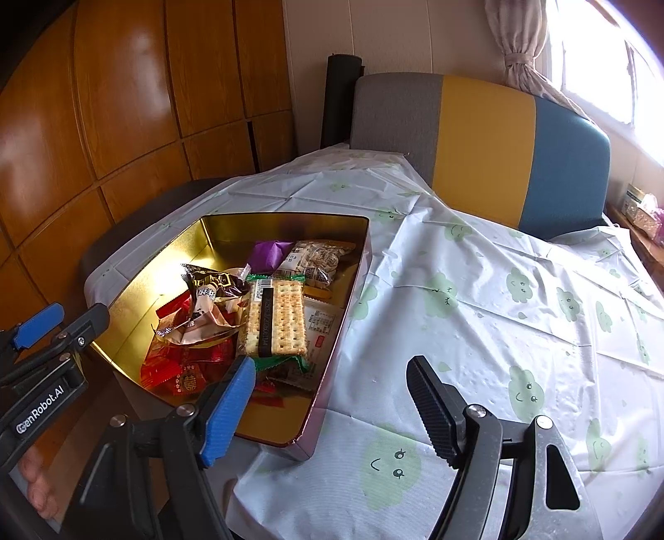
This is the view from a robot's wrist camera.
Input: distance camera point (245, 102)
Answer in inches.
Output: Around 37.0 inches.
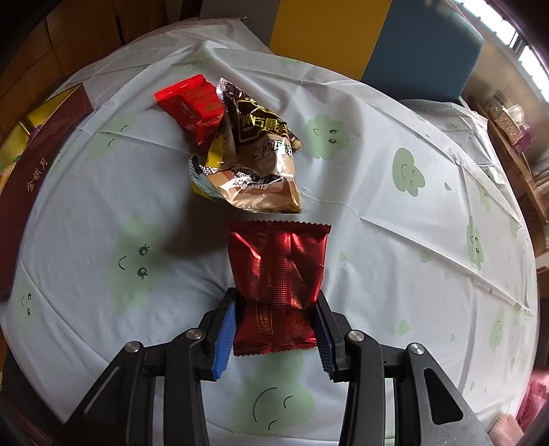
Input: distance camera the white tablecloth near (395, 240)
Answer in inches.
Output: Around 5.8 inches.
